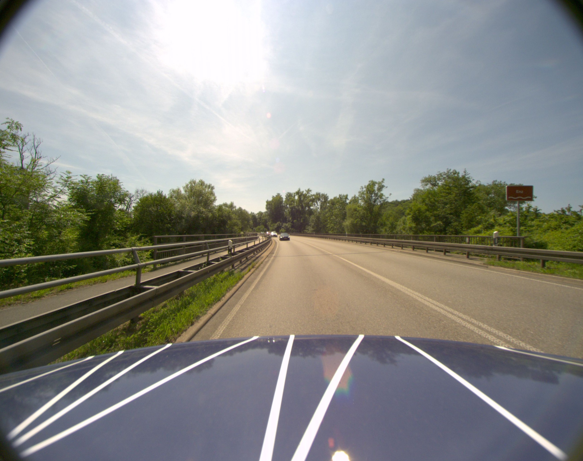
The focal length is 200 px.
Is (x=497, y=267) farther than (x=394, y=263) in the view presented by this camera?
No

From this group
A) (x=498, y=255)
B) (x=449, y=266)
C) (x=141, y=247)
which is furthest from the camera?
(x=141, y=247)

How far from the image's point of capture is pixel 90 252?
8.89 meters

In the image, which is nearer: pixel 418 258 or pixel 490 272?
pixel 490 272

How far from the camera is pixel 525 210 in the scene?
11.3 m

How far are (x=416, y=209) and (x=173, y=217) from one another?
3629 cm

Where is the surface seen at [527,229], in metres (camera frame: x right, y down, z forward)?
(10.70, -0.17, 9.33)

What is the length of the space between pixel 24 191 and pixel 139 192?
7288cm

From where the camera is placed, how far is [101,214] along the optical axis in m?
9.06

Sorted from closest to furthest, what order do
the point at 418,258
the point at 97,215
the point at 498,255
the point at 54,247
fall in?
the point at 54,247, the point at 498,255, the point at 97,215, the point at 418,258

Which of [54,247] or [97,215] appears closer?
[54,247]

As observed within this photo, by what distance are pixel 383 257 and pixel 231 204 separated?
7134cm

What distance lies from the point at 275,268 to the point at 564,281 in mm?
8965

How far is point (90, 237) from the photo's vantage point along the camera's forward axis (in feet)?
29.8

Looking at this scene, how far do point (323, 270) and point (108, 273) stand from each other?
965cm

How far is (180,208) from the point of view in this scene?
34648mm

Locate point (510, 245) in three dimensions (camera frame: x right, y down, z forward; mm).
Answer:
(10675, 617, 10052)

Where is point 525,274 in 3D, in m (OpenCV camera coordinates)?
(7.19, 1.27, 6.32)

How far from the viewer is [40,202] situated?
22.4 ft

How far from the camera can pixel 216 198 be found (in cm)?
4040

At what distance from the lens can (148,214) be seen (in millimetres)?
32136

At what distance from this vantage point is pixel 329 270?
8.68 m

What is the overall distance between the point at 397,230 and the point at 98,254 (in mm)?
40425
